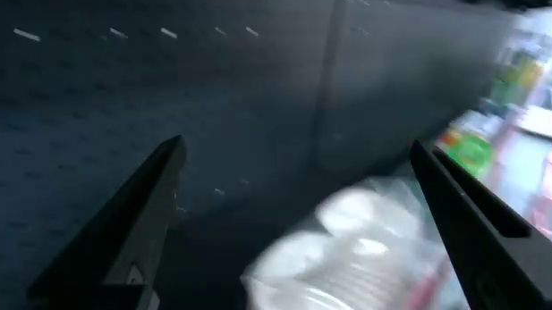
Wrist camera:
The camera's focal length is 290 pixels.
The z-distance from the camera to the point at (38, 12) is 26.8cm.
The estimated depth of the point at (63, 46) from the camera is 28.7cm.
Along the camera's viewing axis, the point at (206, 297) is 36.7cm out.
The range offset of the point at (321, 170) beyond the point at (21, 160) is 37.4cm.
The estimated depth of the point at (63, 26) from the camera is 28.2cm.
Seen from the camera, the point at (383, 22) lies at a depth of 63.3cm.
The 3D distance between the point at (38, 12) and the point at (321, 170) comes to 53.9cm.
